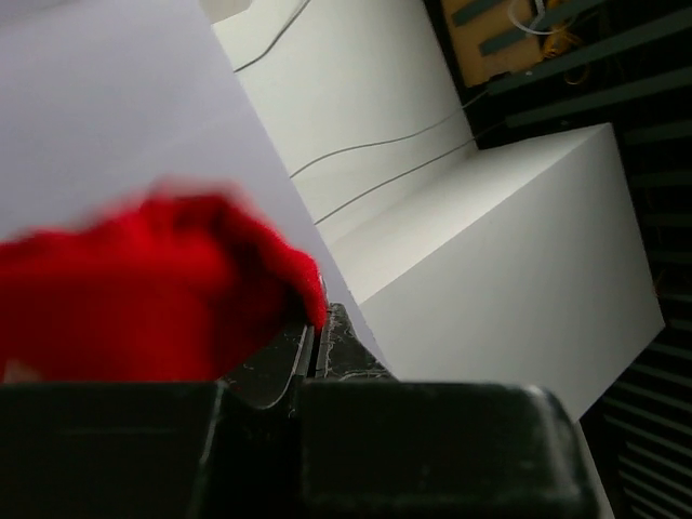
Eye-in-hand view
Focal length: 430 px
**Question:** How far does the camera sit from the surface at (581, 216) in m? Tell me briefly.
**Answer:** It's roughly 1.34 metres from the lens.

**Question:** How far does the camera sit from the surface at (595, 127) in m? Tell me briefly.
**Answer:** It's roughly 1.40 metres from the lens.

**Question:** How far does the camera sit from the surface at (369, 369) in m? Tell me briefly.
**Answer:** It's roughly 0.09 metres from the lens.

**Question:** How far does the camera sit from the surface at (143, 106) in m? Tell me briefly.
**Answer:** It's roughly 0.70 metres from the lens.

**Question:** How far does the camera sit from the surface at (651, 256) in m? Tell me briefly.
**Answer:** It's roughly 1.53 metres from the lens.

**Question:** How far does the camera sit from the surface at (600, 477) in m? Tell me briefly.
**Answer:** It's roughly 2.28 metres from the lens.

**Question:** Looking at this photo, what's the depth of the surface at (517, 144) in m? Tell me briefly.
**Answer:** Roughly 1.65 metres from the viewpoint.

